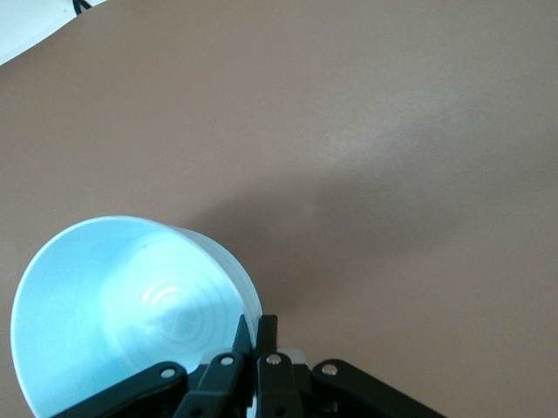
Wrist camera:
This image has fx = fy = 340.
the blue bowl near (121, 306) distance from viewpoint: 19 cm
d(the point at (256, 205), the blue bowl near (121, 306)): 18 cm
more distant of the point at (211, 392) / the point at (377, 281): the point at (377, 281)
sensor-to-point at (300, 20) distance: 32 cm
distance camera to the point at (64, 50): 36 cm
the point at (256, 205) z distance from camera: 35 cm
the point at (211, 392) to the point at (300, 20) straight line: 33 cm
